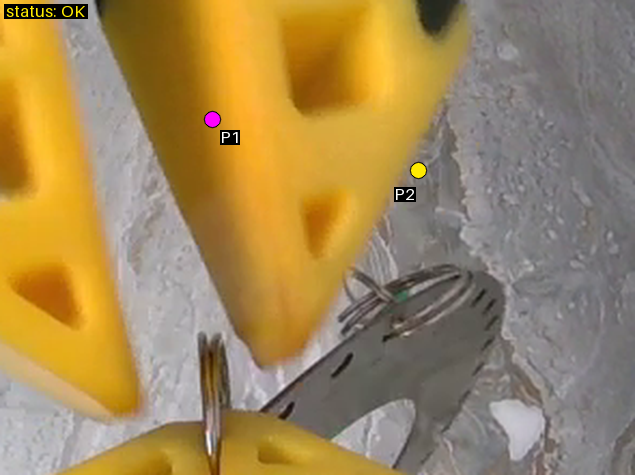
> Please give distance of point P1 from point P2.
0.299 meters
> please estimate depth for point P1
0.090 meters
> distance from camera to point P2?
0.383 meters
